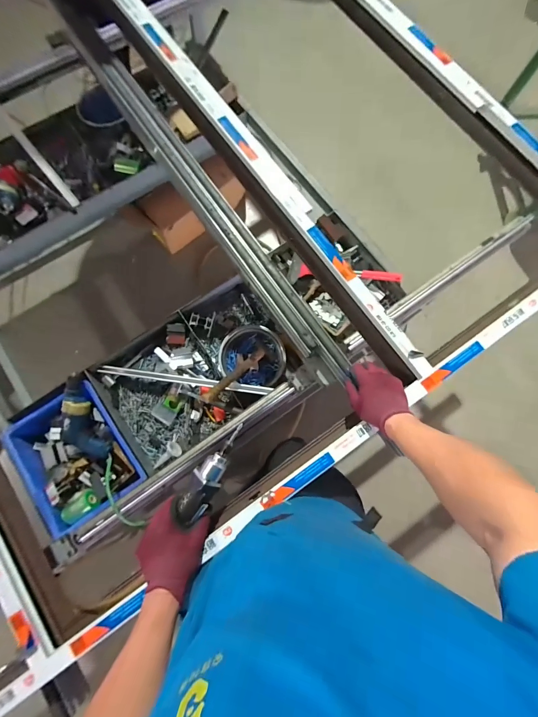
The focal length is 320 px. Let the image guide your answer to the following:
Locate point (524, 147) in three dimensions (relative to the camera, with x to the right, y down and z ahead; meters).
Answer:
(0.621, -0.513, 0.781)

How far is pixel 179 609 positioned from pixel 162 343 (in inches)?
29.67

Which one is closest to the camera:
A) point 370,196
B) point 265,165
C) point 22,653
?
point 22,653

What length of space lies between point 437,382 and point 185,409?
714 millimetres

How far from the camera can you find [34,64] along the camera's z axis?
1.14 meters

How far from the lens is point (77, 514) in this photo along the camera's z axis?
853mm

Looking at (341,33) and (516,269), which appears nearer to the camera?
(341,33)

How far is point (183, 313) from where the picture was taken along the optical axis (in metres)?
1.03

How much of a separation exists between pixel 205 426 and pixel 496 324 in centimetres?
80.1

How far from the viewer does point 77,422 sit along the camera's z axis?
88.0 cm

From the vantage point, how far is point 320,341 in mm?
727

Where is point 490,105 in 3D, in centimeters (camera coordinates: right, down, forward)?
(55.0, -62.8, 79.9)

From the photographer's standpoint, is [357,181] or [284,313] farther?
[357,181]

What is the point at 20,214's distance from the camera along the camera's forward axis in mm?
1075

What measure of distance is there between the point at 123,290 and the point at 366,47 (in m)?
1.48

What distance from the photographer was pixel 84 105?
1189 millimetres

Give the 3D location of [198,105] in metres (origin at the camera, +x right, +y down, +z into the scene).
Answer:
(-0.179, -0.638, 0.810)

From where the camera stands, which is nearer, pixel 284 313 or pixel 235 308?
pixel 284 313

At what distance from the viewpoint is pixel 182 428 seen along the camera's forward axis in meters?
1.00

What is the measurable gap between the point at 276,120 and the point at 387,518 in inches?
64.50

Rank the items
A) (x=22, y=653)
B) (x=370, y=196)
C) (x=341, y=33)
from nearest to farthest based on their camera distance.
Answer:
1. (x=22, y=653)
2. (x=341, y=33)
3. (x=370, y=196)

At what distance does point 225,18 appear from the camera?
3.834ft

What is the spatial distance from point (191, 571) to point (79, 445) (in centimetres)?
53.5
